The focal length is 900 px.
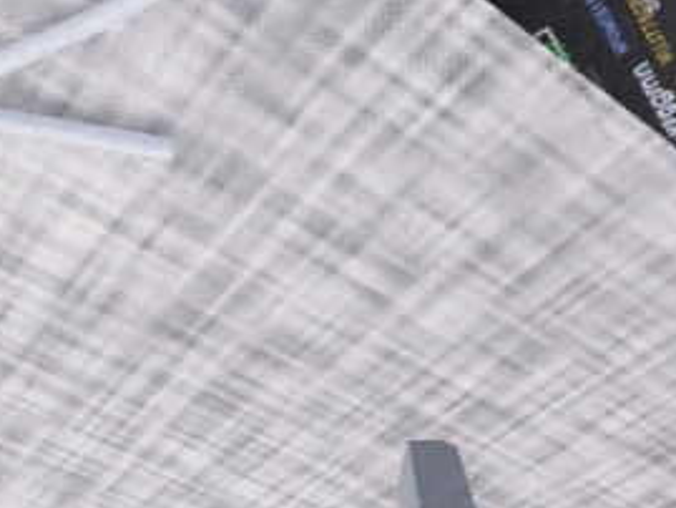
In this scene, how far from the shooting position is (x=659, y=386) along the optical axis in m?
0.264

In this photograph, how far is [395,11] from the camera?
0.606 feet

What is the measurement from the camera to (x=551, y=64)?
19.5 cm

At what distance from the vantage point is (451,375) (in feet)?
0.842
